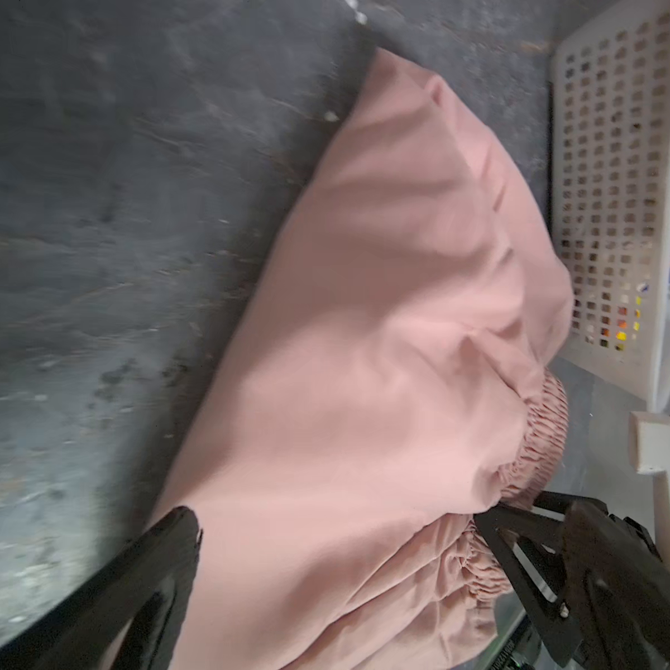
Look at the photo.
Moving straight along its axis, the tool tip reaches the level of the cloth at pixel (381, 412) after 6 cm.
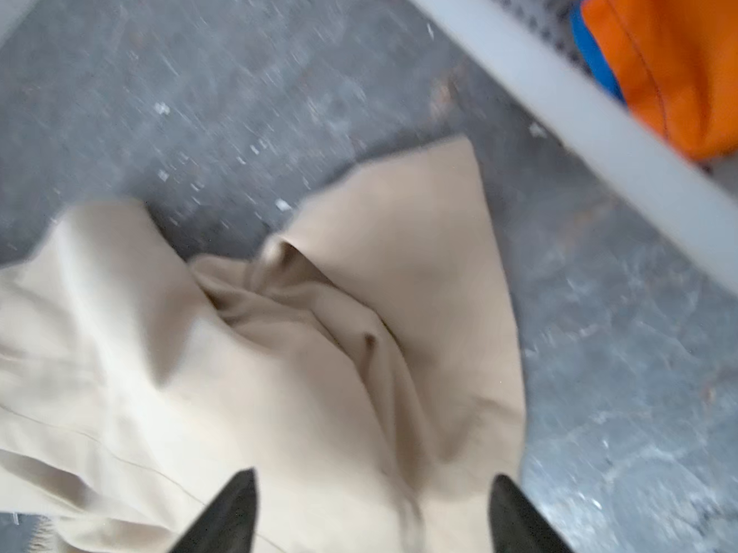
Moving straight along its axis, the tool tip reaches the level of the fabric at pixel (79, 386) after 13 cm.
